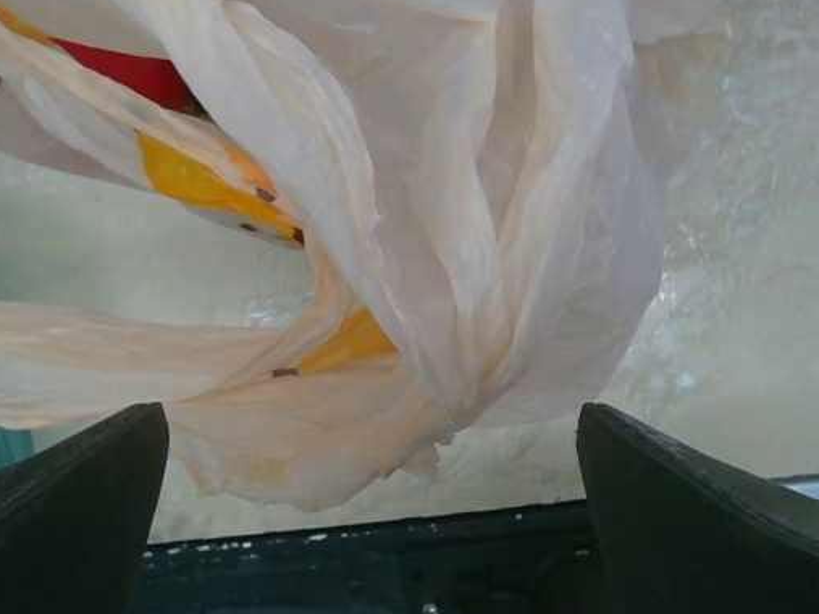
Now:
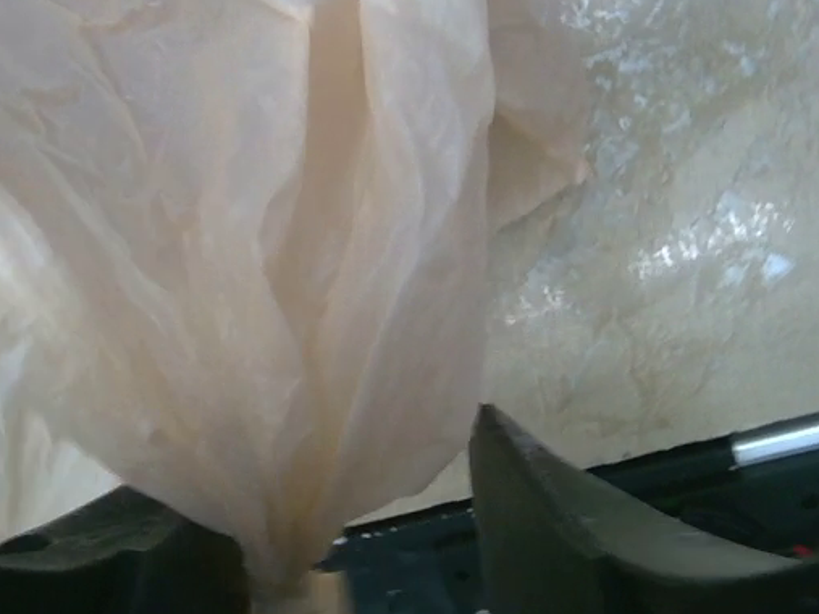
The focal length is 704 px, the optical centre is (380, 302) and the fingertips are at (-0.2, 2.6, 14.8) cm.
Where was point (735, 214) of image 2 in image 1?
[666, 340]
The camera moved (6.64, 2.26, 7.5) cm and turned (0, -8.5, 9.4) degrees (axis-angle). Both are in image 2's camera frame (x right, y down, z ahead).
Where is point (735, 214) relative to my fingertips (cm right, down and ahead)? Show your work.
In image 1: (666, 340)
Lens distortion: small
With the camera's turn undone = (666, 340) rotated by (0, 8.5, -9.4) degrees = (799, 283)
Disparity in y = 283 − 214 = 69 px
Pixels from centre = 283 − 302 = -19 px
Depth = (focal length × move down − pixels from centre × move ahead) ÷ disparity = (704 × 2.26 − (-19) × 7.5) ÷ 69 = (1591.04 − (-142.5)) ÷ 69 = 1733.54 ÷ 69 = 25.1 cm
Right of the camera ≈ 12.8 cm
Down from the camera ≈ -3.2 cm
Offset = (right, down, depth) − fingertips = (12.8, -3.2, 25.1) − (-0.2, 2.6, 14.8) = (13.0, -5.8, 10.3) cm
Is that point where the fingertips would close? no
